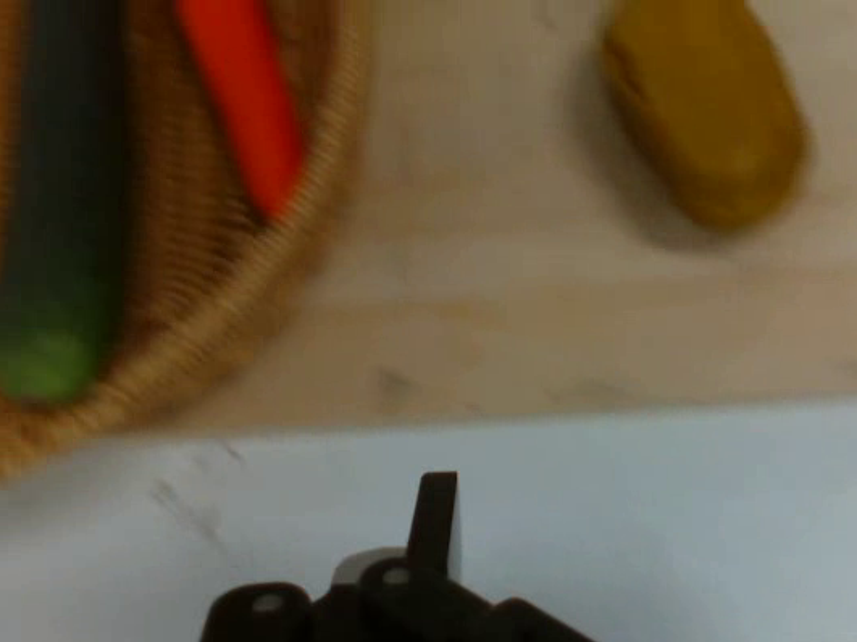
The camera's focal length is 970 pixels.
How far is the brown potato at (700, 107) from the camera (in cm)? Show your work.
Physical span ~ 5.5 cm
Endpoints: (630, 137), (785, 71)
Span in the image = sqrt((785 - 630)**2 + (137 - 71)**2) = 168 px
Distance = focal length * physical span / span in the image = 970 * 5.5 / 168 = 31.8 cm
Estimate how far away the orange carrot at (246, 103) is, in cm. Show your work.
Physical span ~ 2.9 cm
Endpoints: (218, 112), (292, 89)
Span in the image = sqrt((292 - 218)**2 + (112 - 89)**2) = 77 px
Distance = focal length * physical span / span in the image = 970 * 2.9 / 77 = 36.5 cm
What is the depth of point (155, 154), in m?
0.39
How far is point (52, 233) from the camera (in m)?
0.33
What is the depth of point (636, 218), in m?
0.36
